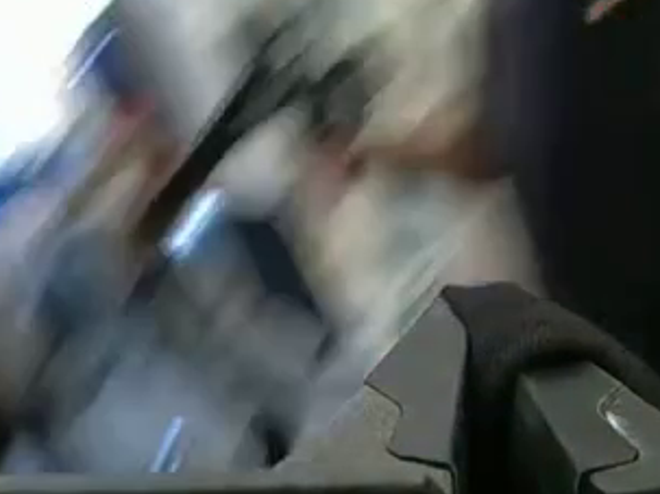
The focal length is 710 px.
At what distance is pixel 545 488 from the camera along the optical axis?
68mm

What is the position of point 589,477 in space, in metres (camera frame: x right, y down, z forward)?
(0.021, 0.019, 0.057)

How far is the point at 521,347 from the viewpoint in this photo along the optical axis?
0.275ft

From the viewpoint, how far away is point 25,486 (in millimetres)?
38

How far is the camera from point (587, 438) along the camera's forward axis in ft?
0.21

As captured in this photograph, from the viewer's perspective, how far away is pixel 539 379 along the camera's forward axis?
7.5cm

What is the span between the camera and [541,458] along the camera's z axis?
0.07 metres

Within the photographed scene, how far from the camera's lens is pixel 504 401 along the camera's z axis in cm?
8.1

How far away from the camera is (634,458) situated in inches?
2.31

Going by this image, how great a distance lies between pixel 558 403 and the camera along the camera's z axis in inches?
2.75
